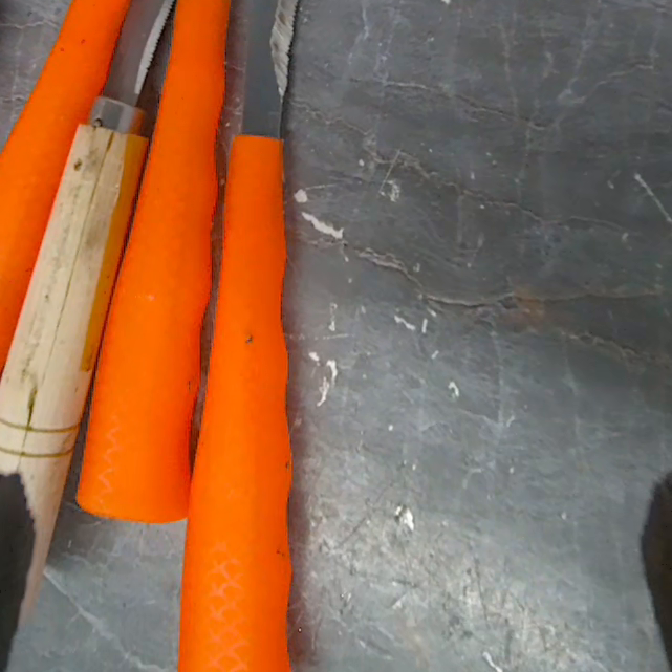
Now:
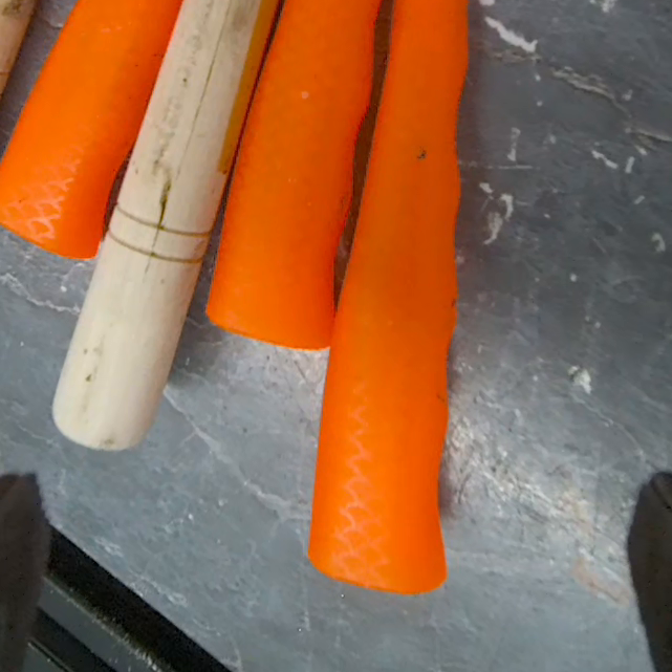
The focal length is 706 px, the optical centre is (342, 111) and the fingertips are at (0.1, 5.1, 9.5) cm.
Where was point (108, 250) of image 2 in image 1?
out of view
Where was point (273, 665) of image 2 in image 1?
out of view
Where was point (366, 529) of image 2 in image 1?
out of view
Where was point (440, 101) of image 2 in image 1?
[266, 290]
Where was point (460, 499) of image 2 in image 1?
[315, 645]
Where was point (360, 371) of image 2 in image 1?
[212, 537]
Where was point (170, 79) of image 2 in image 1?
[35, 296]
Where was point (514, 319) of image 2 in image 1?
[346, 471]
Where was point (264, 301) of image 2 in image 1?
[127, 483]
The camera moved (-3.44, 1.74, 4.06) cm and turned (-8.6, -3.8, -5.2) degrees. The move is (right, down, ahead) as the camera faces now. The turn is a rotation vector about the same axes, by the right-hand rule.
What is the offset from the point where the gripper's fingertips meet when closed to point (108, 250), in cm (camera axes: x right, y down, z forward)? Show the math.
In image 1: out of view, so can't triangulate
Estimated depth ≈ 16.4 cm
Right of the camera ≈ -5.4 cm
Down from the camera ≈ 3.0 cm
From the fingertips = (right, down, depth) − fingertips = (-5.4, 3.0, 16.4) − (0.1, 5.1, 9.5) = (-5.5, -2.1, 6.9) cm
Would closing now pinch that exact spot? no
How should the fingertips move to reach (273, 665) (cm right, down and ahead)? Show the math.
In image 1: out of view, so can't triangulate
Estimated depth ≈ 18.7 cm
Right of the camera ≈ -1.8 cm
Down from the camera ≈ 13.7 cm
From the fingertips = (right, down, depth) − fingertips = (-1.8, 13.7, 18.7) − (0.1, 5.1, 9.5) = (-1.9, 8.6, 9.2) cm
Would closing now pinch that exact spot? no
